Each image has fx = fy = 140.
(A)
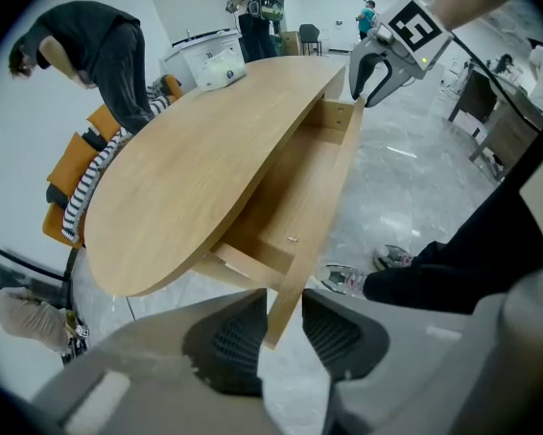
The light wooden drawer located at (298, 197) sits 20 cm from the camera.
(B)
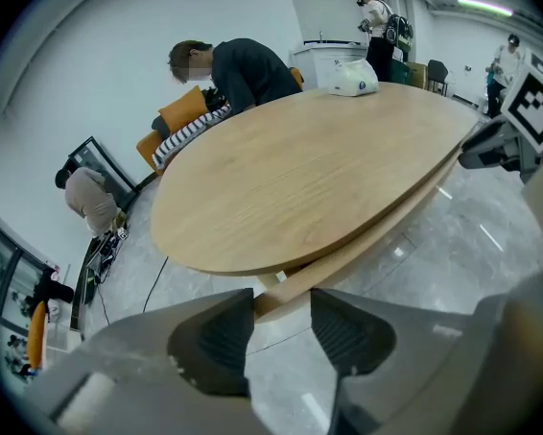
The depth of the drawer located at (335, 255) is 9 cm.
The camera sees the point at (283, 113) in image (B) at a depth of 27 cm.
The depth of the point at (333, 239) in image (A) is 52 cm.
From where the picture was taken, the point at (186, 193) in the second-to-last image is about 14 cm away.
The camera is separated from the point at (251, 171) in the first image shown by 13 cm.
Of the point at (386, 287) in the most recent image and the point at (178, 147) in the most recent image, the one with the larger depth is the point at (178, 147) in the most recent image.
